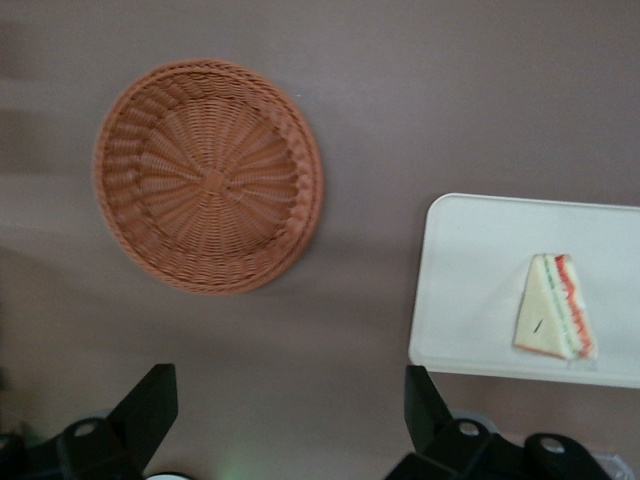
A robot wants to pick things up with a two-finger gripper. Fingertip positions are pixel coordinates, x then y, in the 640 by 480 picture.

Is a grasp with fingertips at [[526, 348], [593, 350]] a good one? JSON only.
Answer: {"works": true}

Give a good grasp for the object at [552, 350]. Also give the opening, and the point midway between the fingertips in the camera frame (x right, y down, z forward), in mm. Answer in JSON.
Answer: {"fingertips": [[571, 360], [588, 302]], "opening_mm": 83, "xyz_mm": [339, 115, 507]}

